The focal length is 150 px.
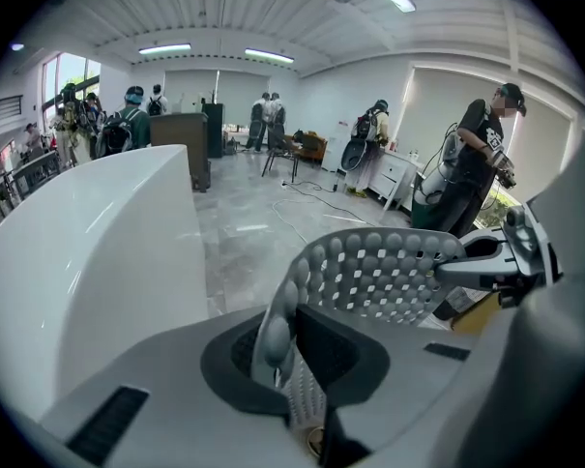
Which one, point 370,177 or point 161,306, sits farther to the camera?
point 370,177

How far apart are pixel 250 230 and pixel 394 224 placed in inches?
65.83

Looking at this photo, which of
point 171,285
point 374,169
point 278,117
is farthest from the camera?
point 278,117

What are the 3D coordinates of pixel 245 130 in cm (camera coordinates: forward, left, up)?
(438.8, 166.6, 368.0)

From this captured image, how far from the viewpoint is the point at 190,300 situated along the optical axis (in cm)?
36.7

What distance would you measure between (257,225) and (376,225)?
1.253m

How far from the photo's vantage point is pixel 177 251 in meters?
0.339

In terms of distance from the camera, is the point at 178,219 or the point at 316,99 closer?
the point at 178,219

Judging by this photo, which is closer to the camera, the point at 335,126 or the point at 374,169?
the point at 374,169

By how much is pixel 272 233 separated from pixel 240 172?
1465mm

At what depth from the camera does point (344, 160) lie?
77.29 inches

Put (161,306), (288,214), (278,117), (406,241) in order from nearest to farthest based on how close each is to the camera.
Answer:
(406,241), (161,306), (288,214), (278,117)

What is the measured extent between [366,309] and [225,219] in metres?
1.125

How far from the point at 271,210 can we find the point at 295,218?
0.231 meters

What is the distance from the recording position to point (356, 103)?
7.815ft

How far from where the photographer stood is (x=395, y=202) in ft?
7.003

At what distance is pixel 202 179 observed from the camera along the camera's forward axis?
126.5cm

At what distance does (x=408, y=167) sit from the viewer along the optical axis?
5.169 feet

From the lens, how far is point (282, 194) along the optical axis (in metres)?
1.613

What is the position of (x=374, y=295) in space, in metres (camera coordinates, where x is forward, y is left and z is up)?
(0.164, -0.104, -0.078)

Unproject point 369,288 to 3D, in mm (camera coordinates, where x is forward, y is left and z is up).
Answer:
(163, -95, -68)

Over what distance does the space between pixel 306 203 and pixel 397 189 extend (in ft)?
4.668

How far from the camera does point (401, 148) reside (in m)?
1.996
